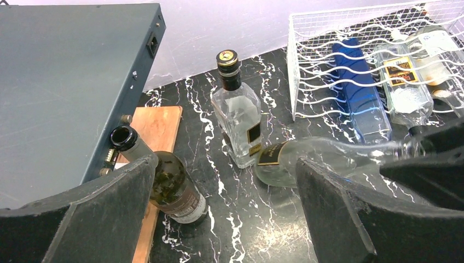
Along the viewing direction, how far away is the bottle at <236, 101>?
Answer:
Roughly 14.0 in
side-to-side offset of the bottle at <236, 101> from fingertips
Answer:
Right: 0.6 in
